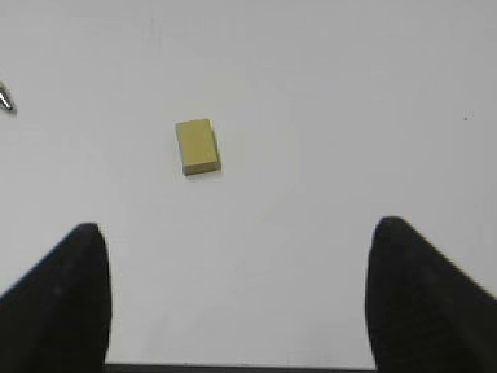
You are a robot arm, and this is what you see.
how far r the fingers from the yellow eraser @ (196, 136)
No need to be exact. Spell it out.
twenty-six centimetres
